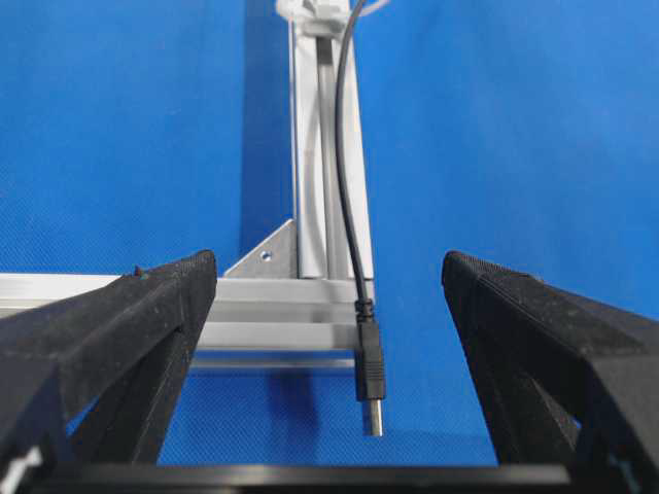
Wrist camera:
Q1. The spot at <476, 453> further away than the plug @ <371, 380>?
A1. Yes

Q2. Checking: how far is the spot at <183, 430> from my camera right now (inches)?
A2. 9.5 inches

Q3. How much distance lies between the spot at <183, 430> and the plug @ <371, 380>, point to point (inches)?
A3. 2.9 inches

